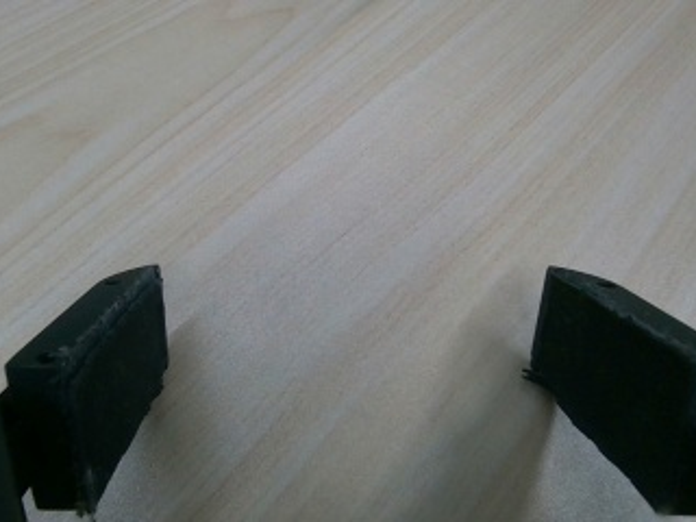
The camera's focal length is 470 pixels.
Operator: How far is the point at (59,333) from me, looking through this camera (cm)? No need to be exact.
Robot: 6 cm.
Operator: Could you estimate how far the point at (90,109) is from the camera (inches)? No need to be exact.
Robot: 6 in.
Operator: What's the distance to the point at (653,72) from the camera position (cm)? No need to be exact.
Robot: 16 cm.
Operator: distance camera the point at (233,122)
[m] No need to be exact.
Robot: 0.14 m.
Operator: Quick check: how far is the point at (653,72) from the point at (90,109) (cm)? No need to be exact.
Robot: 18 cm.
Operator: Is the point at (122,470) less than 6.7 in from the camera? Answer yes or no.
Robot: Yes.
